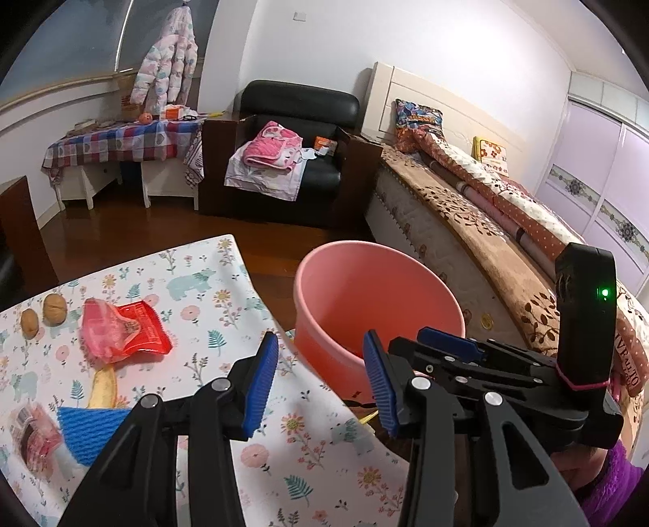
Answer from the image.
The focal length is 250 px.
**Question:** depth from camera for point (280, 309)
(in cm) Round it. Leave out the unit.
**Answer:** 92

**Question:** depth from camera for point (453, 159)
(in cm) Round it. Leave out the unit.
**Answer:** 100

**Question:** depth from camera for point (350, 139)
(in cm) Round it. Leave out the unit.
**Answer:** 106

